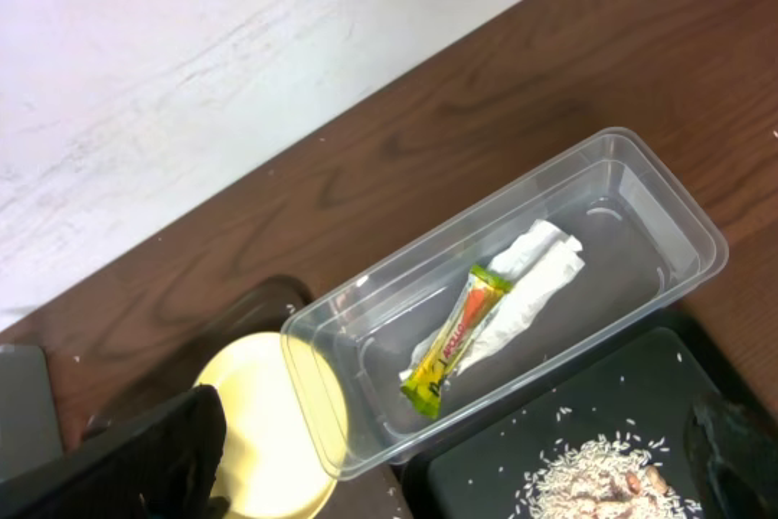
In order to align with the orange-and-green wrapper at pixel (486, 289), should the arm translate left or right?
right

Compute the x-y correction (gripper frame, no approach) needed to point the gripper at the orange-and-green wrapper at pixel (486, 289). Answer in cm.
3.2 to the right, 13.1 down

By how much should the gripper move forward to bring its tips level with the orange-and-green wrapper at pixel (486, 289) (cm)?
30.2

